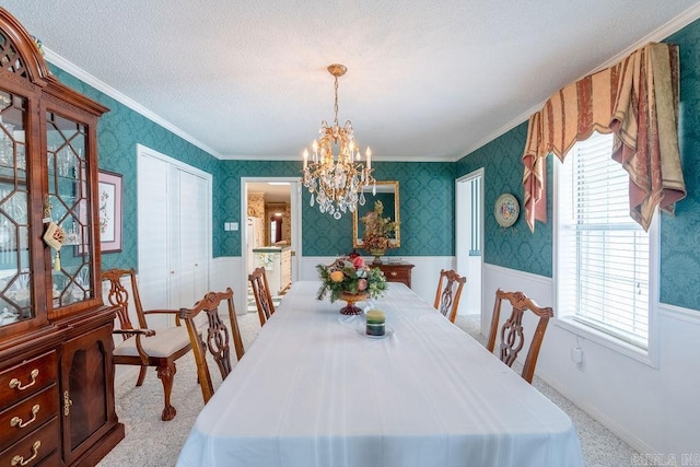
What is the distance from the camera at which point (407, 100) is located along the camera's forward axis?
9.12 feet

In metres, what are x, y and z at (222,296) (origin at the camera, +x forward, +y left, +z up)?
(1.76, 0.68, -0.34)

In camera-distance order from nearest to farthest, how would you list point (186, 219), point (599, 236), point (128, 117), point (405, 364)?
point (405, 364) < point (599, 236) < point (128, 117) < point (186, 219)

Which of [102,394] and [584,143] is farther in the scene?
[584,143]

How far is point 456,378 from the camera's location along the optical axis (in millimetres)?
1201

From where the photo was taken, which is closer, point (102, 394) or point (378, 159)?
point (102, 394)

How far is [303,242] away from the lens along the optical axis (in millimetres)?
5051

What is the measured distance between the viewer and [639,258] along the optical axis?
206 centimetres

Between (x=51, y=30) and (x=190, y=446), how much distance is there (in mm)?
2288

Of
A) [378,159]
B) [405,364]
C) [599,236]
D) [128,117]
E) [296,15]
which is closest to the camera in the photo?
[405,364]

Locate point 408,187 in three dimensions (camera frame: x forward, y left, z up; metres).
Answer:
(5.01, -0.89, 0.70)

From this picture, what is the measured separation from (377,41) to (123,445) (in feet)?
9.27

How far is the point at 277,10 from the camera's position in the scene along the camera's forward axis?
1625 mm

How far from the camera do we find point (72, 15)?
66.6 inches

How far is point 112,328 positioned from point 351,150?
6.22 ft

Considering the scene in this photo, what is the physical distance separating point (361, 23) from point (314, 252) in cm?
366

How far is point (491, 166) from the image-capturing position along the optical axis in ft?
12.7

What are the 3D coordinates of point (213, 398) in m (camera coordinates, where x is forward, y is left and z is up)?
(1.04, 0.43, -0.52)

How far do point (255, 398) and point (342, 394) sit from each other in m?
0.28

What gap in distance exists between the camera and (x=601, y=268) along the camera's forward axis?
7.89 feet

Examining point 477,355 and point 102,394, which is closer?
point 477,355

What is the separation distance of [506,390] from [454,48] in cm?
185

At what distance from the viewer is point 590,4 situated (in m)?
1.60
